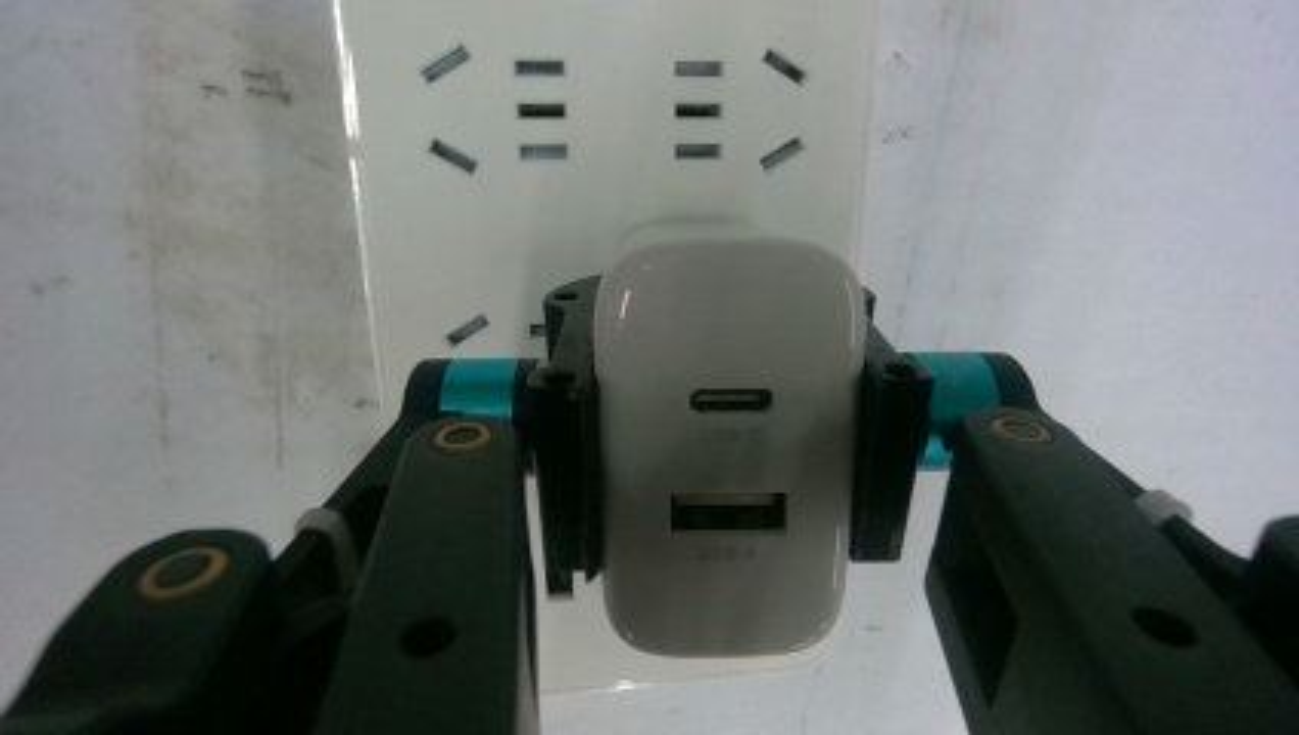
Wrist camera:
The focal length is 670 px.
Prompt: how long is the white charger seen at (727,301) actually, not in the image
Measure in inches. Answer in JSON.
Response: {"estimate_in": 2.4}

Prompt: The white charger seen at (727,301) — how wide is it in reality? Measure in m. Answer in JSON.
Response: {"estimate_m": 0.034}

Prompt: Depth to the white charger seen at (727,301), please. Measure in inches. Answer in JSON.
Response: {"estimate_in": 3.3}

